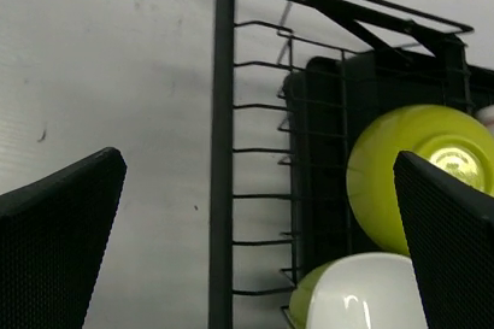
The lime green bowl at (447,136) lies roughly 17.7 centimeters from the fingertips.
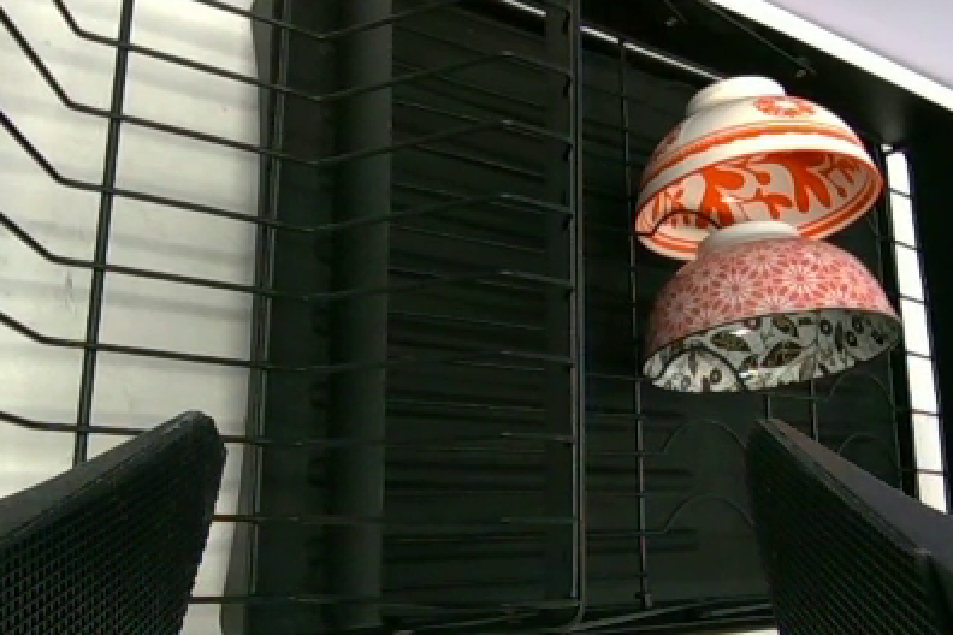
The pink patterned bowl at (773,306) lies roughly 25.5 centimeters from the fingertips.
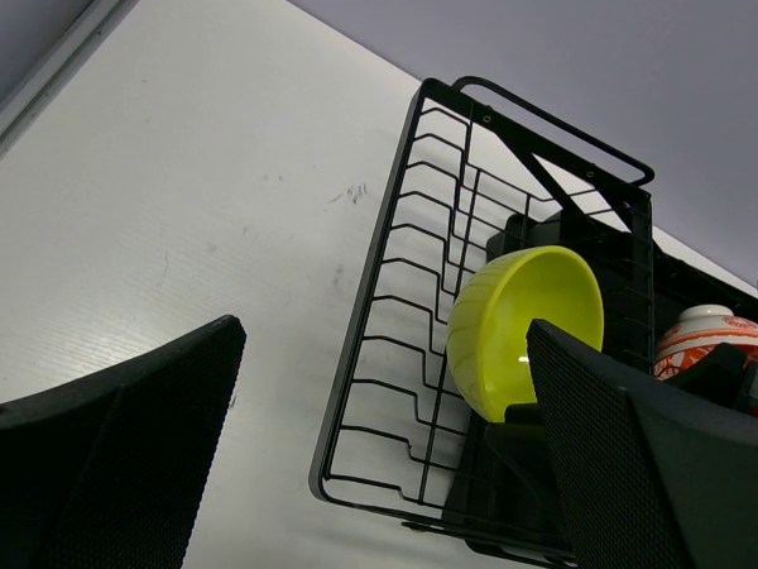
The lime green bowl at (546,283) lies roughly 18.3 centimeters from the fingertips.
